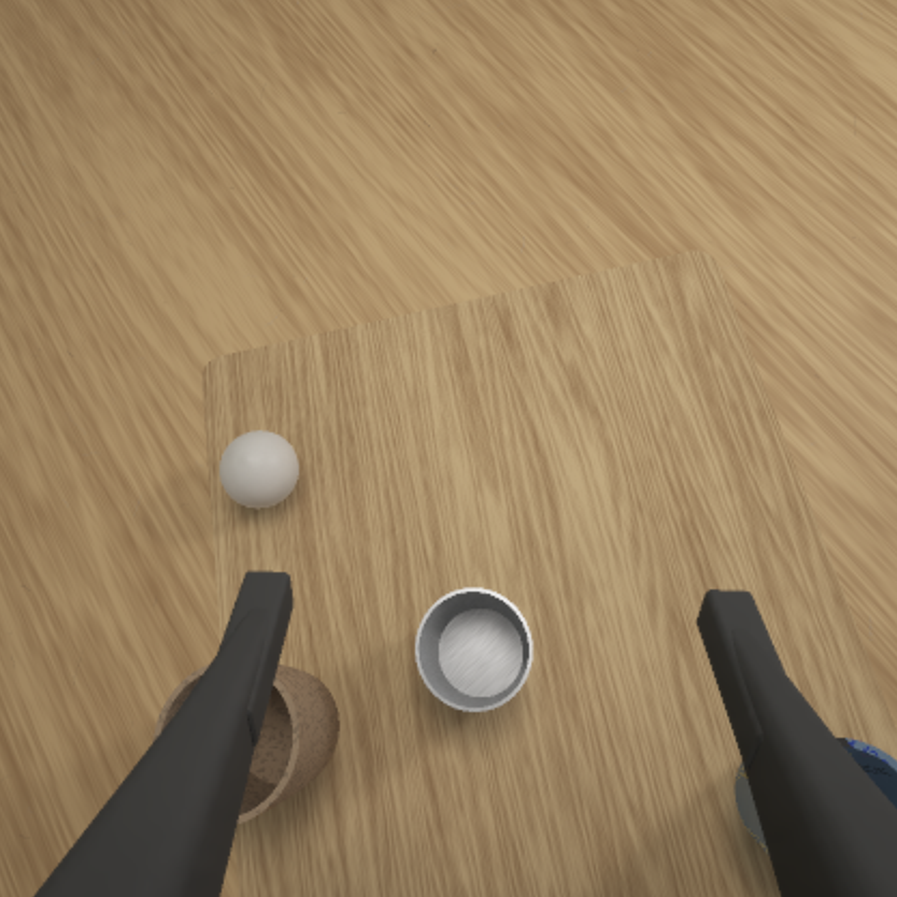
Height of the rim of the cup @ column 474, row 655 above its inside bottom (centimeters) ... 4.9
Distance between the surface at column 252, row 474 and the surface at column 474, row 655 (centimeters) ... 13.7
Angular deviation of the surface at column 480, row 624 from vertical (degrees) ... 90
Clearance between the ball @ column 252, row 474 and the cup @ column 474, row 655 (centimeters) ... 9.9
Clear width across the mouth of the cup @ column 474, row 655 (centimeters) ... 4.5
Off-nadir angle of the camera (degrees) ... 18
